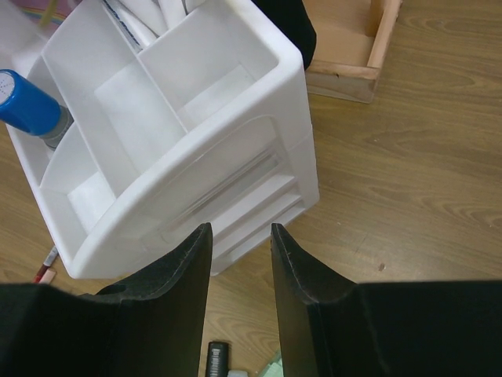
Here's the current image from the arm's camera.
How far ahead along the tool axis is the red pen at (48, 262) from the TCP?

12.4 cm

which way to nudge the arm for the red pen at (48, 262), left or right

left

